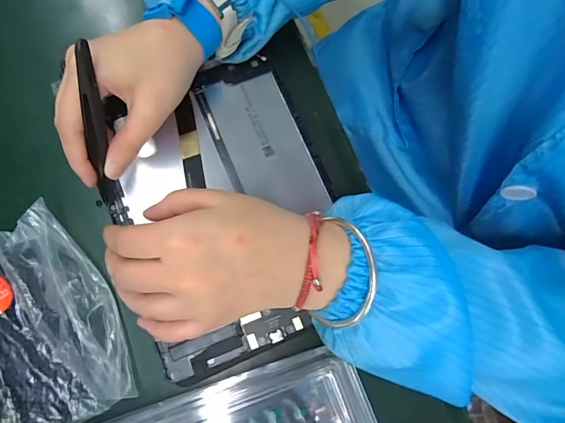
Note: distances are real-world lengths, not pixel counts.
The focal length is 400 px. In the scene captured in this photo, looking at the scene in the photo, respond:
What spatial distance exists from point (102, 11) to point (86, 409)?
30.1 cm

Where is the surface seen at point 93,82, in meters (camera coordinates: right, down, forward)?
(-0.102, -0.069, 0.195)

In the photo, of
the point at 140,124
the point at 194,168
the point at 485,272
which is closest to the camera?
the point at 140,124

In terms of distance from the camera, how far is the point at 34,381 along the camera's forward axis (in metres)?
0.249

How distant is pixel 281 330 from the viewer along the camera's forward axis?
266 mm

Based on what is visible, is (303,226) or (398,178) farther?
(398,178)

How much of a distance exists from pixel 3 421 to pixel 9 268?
0.095 meters

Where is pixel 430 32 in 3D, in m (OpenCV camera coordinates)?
(0.141, -0.177, 0.407)

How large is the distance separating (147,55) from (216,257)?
0.119m

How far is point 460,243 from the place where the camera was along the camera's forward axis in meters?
0.247

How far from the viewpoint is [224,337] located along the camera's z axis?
262mm

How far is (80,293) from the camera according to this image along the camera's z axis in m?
0.271

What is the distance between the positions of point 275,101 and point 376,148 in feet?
0.588

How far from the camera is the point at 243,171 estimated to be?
0.280 metres

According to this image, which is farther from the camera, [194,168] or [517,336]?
[194,168]

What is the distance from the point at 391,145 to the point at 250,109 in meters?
0.205

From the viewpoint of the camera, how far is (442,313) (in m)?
0.227

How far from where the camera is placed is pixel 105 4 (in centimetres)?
30.5

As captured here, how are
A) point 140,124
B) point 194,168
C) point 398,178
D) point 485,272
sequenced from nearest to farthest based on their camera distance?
point 140,124 → point 485,272 → point 194,168 → point 398,178

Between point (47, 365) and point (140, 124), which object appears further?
point (47, 365)

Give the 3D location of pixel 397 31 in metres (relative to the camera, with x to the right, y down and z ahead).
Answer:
(0.122, -0.197, 0.445)

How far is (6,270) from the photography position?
246mm

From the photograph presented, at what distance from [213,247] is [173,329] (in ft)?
0.203
